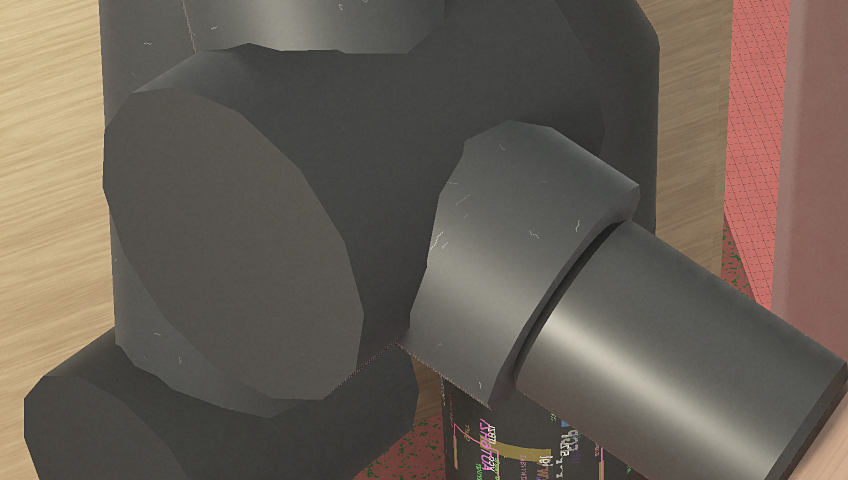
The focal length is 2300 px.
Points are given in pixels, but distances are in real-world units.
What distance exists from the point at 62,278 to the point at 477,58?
0.341 metres

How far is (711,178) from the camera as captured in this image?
3.468 ft

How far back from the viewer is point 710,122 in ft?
3.404

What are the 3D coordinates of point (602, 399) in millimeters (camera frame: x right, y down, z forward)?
(46, 41, 592)

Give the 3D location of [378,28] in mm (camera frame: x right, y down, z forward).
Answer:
(-12, -55, 593)

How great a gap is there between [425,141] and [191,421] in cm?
19.6

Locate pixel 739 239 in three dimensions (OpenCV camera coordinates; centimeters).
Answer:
(30.6, 0.0, 223.0)

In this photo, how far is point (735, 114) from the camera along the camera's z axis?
2404mm

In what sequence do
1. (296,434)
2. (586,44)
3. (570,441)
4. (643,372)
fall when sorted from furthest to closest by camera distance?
(570,441) → (586,44) → (296,434) → (643,372)

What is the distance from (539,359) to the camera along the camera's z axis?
59.6 centimetres

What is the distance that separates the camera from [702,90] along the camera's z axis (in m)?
1.024

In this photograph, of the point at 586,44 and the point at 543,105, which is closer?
the point at 543,105

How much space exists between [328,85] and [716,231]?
0.527 meters

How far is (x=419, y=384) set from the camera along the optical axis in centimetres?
103.2

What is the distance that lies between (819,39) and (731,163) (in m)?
0.744

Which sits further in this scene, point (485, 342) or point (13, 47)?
point (13, 47)

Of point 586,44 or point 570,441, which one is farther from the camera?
point 570,441

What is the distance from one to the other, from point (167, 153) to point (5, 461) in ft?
1.214

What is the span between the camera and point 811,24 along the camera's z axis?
161.2 cm

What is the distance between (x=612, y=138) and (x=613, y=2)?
0.050 meters

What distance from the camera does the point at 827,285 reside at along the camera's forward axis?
1.638m

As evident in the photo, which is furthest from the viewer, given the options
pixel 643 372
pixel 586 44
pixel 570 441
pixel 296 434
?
pixel 570 441

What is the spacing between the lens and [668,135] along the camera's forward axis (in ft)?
3.374
